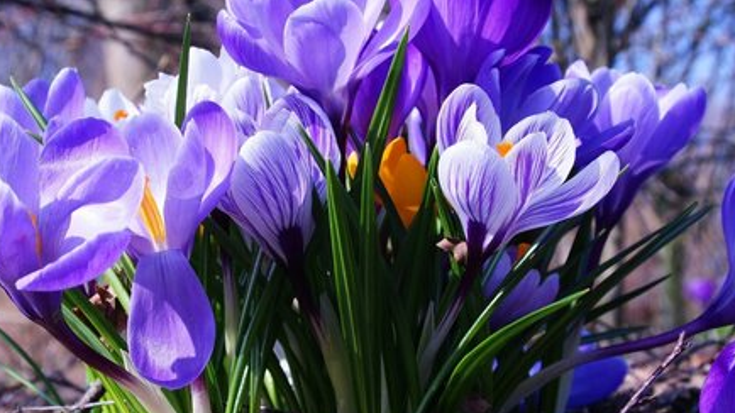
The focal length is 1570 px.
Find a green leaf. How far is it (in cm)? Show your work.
Location: (183, 75)
Endpoints: (178, 126), (188, 16)
Size in pixels = √((188 - 178)² + (126 - 16)²) = 110 px
True size ≈ 3.0 cm
Distance = focal length × true size / size in pixels = 1570 × 3.0 / 110 = 42.8 cm
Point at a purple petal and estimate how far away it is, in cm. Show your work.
Location: (170, 320)
Endpoints: (165, 253), (175, 388)
Size in pixels = √((175 - 165)² + (388 - 253)²) = 135 px
True size ≈ 3.4 cm
Distance = focal length × true size / size in pixels = 1570 × 3.4 / 135 = 39.5 cm
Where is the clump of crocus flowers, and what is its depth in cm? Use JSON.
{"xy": [366, 224], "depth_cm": 41.0}
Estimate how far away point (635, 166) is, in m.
0.471
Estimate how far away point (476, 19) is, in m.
0.438
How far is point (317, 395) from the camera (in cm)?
44.5
